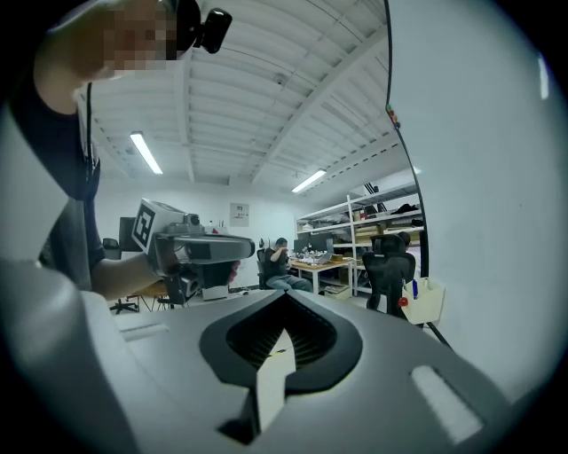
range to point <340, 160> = 9 ft
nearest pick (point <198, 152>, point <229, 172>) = point <198, 152>
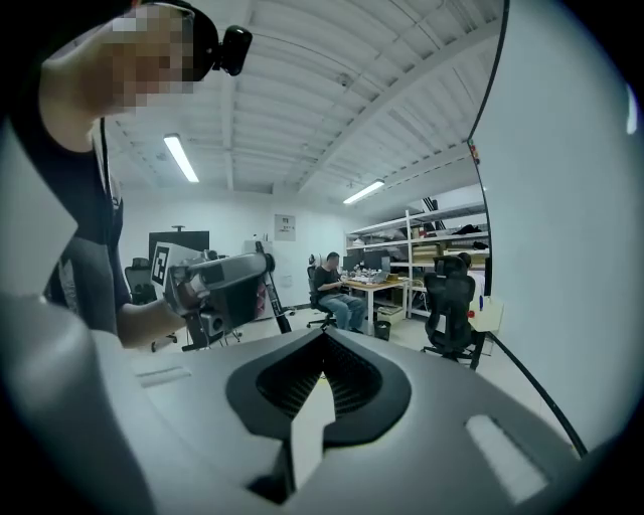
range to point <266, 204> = 10 ft
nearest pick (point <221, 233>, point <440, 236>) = point <440, 236>
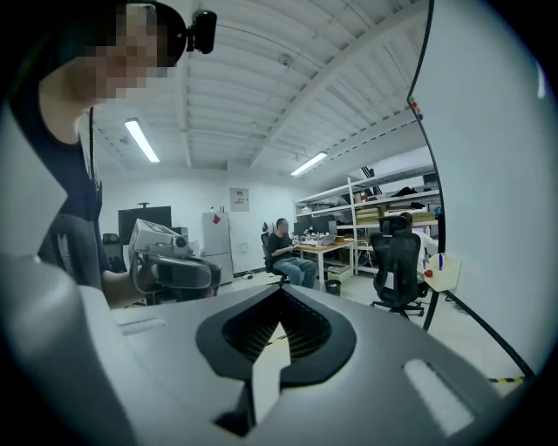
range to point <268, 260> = 7 ft
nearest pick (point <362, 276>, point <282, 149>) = point <362, 276>
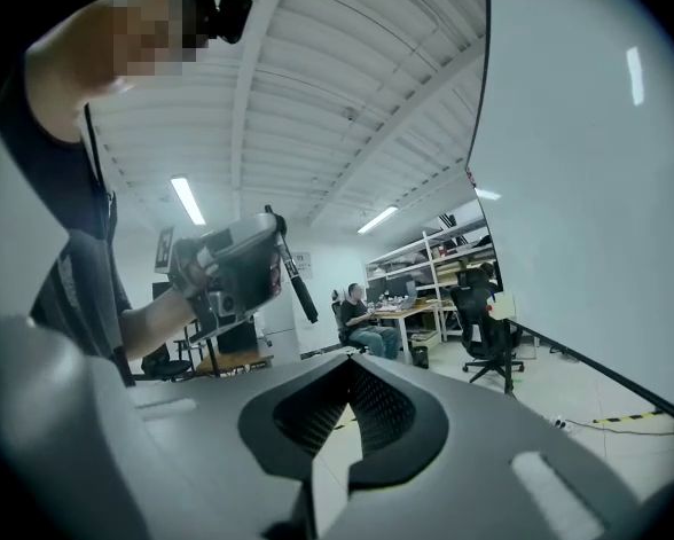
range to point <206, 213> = 9 ft
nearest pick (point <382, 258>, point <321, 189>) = point <321, 189>
